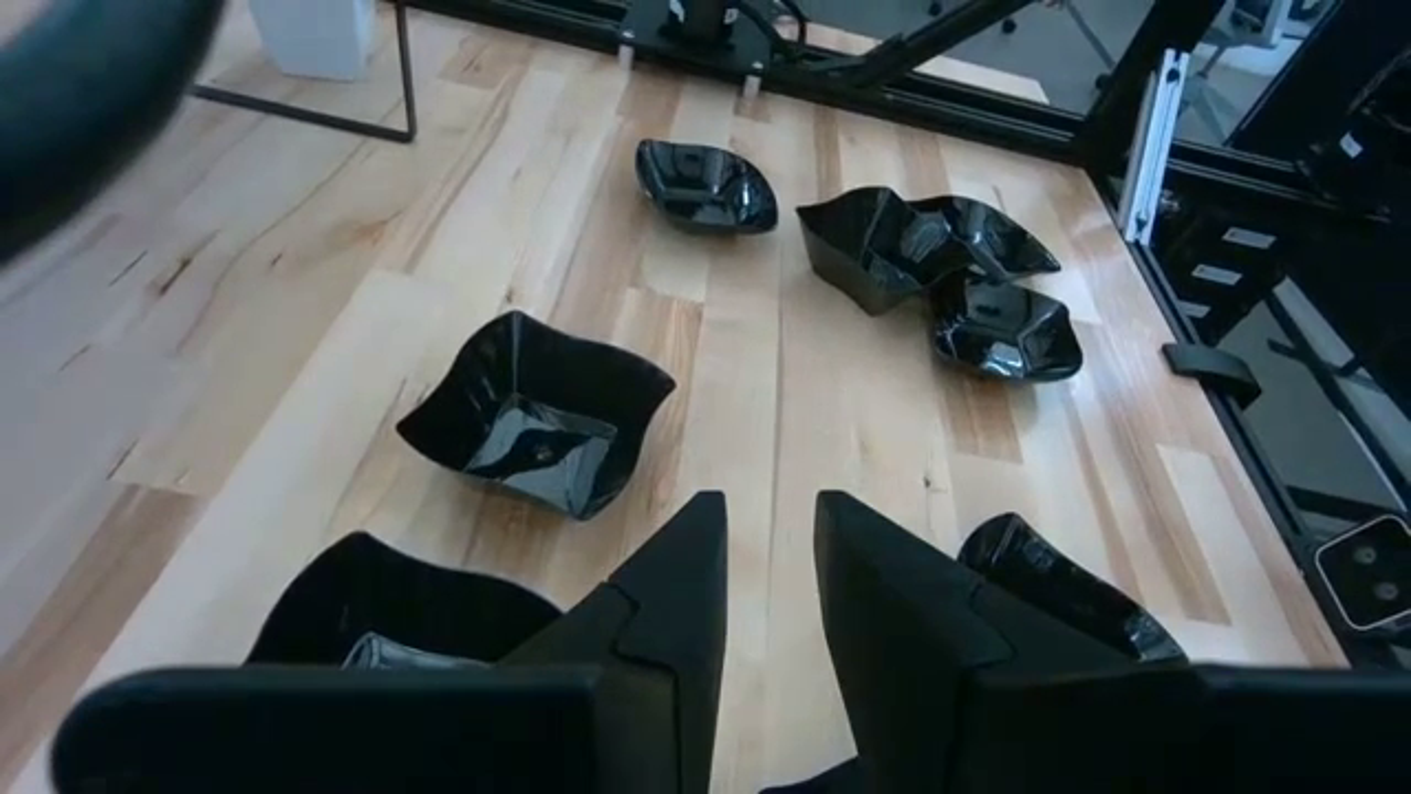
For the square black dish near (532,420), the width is 85 millimetres.
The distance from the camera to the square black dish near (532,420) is 326 millimetres.
